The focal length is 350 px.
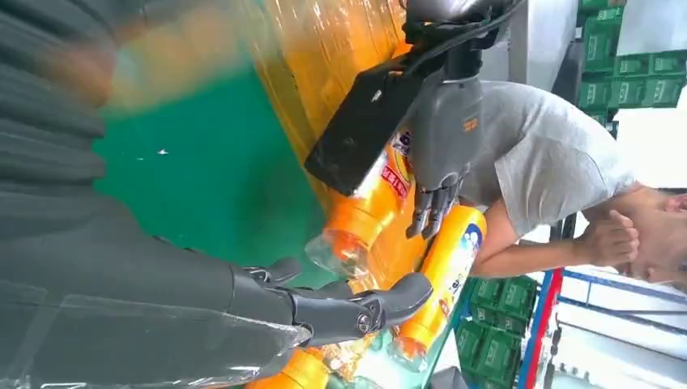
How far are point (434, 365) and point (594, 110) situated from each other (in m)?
2.72

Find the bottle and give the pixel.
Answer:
(364,211)

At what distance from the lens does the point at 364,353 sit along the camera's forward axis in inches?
19.39

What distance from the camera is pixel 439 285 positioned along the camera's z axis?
50.6cm

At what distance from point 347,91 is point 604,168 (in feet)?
1.70

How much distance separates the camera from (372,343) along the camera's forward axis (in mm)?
512

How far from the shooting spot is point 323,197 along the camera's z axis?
1.225 ft

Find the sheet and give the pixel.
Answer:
[325, 49]

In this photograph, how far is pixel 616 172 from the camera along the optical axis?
24.13 inches

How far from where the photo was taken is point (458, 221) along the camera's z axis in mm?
579

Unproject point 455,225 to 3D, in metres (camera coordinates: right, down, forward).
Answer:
(0.183, 0.046, 0.574)

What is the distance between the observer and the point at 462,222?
57.8 cm

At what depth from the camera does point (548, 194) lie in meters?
0.65

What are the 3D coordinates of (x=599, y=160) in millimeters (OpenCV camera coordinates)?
(452, -66, 613)
